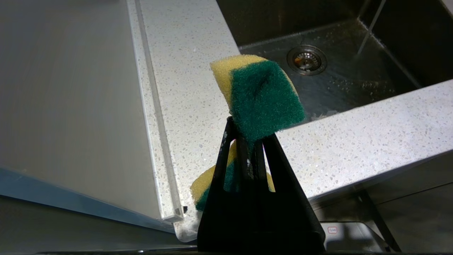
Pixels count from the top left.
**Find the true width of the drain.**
4.5 inches.

